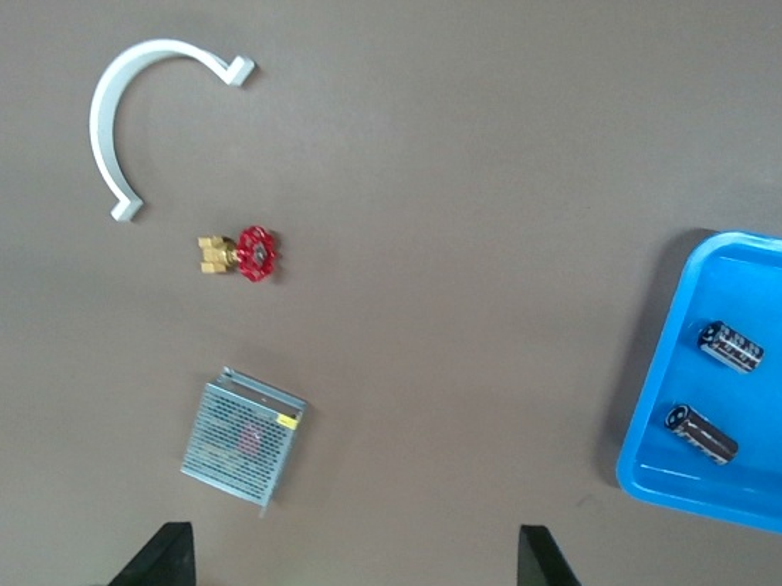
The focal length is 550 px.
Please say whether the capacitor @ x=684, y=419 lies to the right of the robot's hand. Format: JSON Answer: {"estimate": true}
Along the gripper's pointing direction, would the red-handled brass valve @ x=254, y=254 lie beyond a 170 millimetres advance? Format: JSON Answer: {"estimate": true}
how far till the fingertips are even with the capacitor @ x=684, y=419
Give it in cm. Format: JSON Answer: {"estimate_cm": 34.2}
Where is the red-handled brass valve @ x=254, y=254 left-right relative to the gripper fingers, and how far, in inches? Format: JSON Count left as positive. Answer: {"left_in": 4.6}
